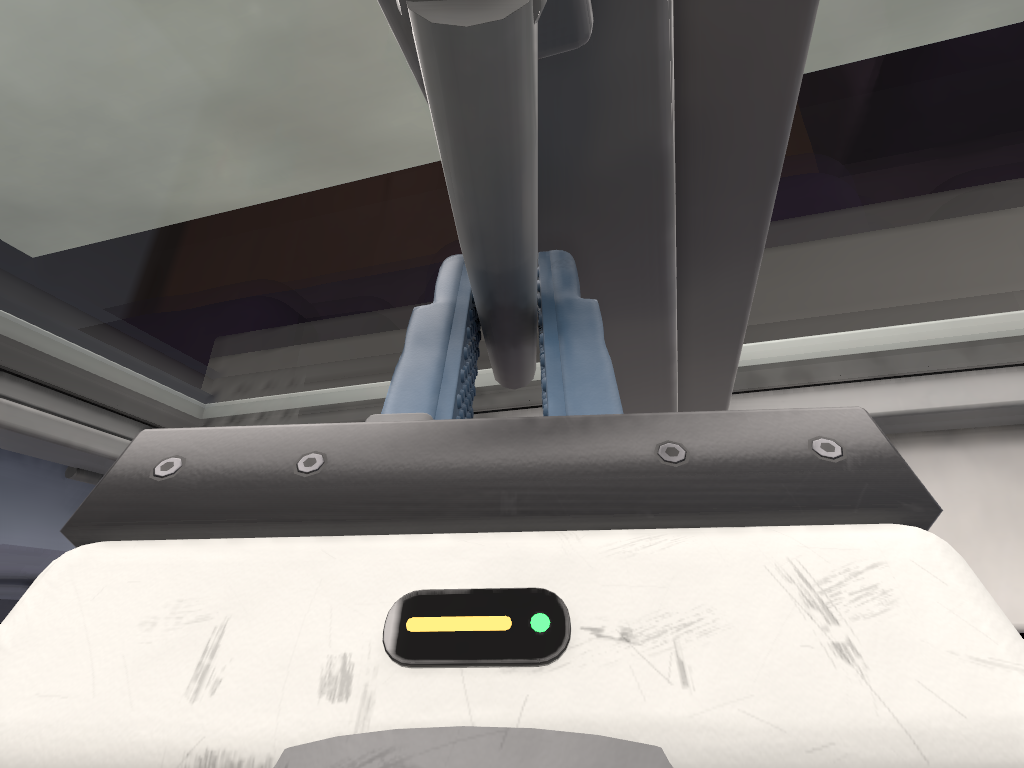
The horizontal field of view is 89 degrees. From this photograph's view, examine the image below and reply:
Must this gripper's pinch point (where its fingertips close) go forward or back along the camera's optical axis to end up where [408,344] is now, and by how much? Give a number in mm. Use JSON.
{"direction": "back", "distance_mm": 42}

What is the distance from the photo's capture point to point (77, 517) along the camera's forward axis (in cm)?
6.9

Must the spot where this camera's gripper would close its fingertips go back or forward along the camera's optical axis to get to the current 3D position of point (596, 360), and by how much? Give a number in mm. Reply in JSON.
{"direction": "back", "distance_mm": 51}

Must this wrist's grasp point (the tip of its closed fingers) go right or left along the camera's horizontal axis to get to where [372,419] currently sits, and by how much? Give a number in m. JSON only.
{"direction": "left", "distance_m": 0.024}

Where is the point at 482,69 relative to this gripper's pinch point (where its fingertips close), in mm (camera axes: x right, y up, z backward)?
(-3, 11, 90)

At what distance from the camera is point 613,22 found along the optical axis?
0.114m

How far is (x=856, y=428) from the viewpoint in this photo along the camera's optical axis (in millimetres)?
74

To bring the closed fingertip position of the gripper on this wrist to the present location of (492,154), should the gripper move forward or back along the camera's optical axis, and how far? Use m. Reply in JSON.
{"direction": "back", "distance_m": 0.077}

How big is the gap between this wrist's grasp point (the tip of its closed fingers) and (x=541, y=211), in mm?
26

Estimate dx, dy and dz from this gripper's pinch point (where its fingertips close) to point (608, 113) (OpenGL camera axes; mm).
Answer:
(26, 38, 26)

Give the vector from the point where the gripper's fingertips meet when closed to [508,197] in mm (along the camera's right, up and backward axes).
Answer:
(0, 2, 68)

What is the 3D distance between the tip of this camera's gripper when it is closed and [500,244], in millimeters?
58

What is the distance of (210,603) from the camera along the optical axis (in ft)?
0.188

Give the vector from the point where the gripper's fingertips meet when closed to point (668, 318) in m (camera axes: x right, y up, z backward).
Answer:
(0.068, -0.003, -0.064)

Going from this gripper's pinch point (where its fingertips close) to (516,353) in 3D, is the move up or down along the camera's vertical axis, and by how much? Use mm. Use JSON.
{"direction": "down", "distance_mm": 22}

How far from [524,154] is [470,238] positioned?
21 millimetres

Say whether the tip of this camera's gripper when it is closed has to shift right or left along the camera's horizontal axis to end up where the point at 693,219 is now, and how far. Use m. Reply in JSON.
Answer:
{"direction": "right", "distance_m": 0.070}

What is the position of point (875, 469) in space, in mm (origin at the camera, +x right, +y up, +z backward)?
(47, -11, -68)

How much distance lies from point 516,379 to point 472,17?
11.2 centimetres

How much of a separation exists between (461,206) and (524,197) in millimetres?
12
